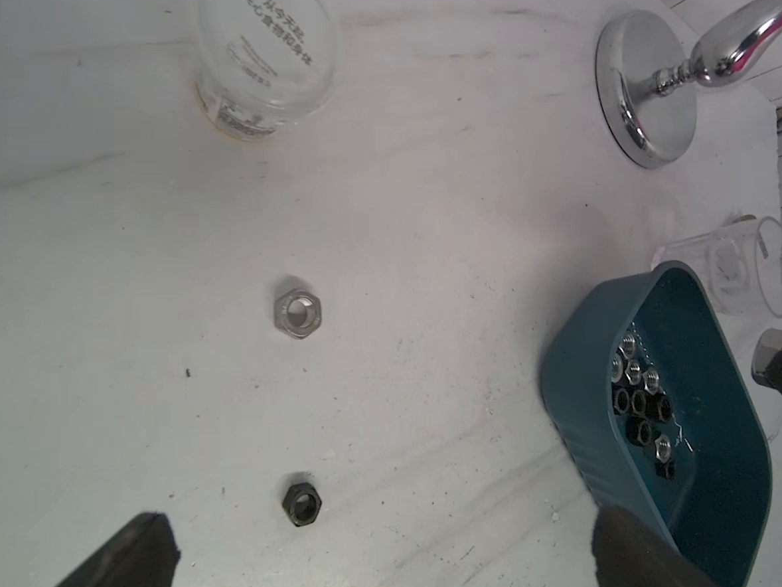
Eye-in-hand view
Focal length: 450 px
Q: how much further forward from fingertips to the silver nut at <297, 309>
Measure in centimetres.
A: 15.5 cm
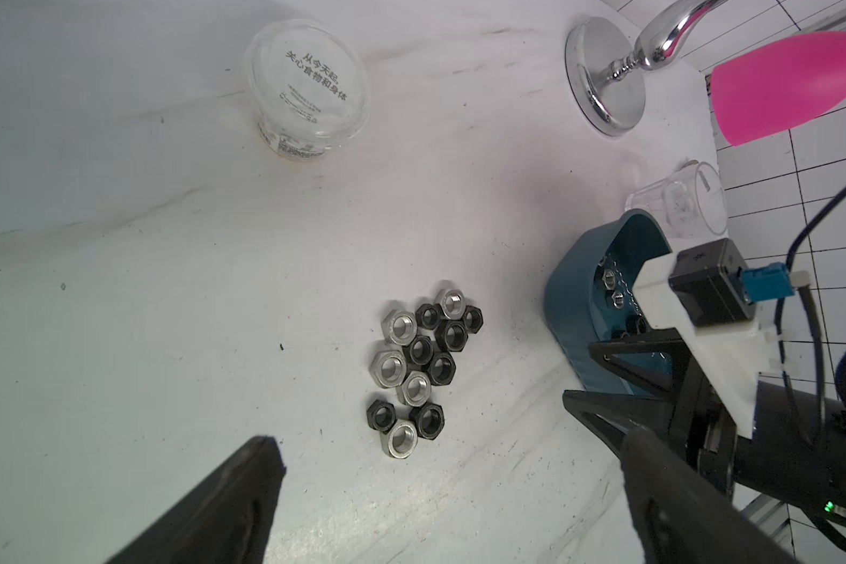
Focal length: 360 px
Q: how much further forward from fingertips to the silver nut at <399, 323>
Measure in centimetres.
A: 16.2 cm
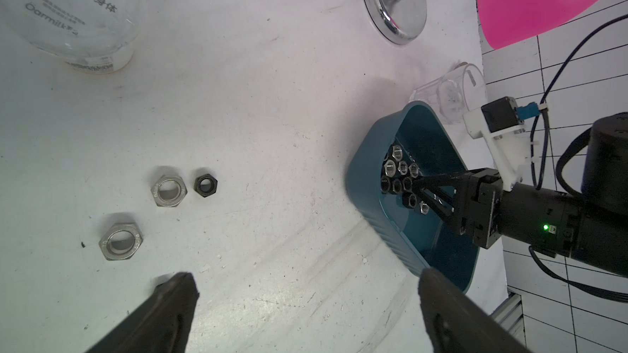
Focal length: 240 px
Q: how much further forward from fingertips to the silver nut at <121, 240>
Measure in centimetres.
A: 7.0 cm
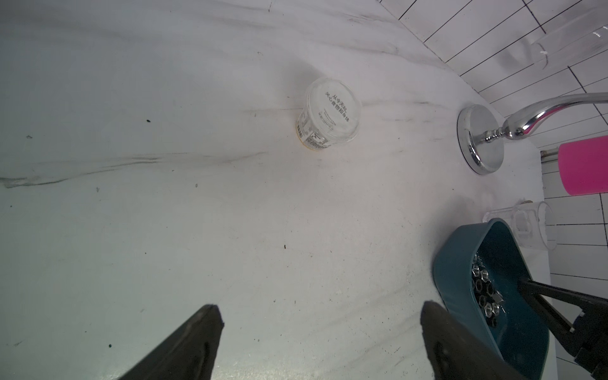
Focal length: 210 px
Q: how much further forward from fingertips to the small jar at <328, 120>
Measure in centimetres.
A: 17.4 cm
